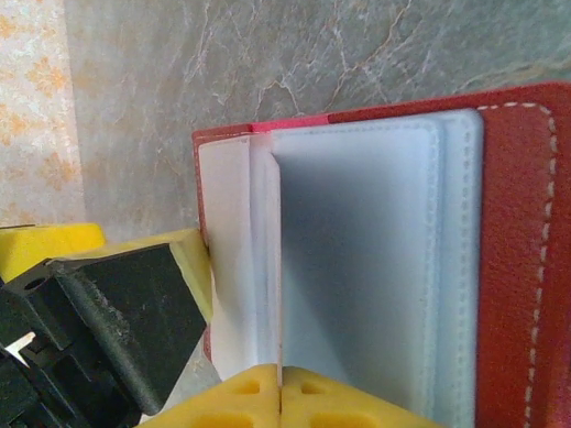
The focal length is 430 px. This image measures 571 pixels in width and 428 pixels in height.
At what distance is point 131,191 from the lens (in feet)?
1.105

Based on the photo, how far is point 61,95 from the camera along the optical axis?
657 mm

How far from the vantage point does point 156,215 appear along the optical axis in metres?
0.275

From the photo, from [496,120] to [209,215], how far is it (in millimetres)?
118

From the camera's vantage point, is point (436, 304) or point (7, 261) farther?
point (7, 261)

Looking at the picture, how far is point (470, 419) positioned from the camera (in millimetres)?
74

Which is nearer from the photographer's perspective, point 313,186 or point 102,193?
point 313,186

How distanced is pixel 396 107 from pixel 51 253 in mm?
212

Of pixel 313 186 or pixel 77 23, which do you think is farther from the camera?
pixel 77 23

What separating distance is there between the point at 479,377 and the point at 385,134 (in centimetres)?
4.6

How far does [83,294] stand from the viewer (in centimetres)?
12.5

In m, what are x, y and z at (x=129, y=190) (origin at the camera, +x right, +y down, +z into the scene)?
(-0.124, -0.018, 0.341)

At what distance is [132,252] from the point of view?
0.453 ft

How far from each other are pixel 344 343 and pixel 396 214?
35mm

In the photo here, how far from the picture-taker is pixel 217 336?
173 millimetres

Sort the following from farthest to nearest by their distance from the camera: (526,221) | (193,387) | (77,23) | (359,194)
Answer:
1. (77,23)
2. (193,387)
3. (359,194)
4. (526,221)

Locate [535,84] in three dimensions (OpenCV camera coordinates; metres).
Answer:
(0.039, -0.020, 0.067)

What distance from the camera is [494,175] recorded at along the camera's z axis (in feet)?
0.219

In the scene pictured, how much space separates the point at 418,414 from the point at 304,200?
5.2cm

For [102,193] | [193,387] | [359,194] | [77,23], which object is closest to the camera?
[359,194]

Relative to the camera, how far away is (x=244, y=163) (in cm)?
13.1

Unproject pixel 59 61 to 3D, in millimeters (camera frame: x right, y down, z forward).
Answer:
(-346, -234, 657)

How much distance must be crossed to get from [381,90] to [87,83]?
1.605 feet
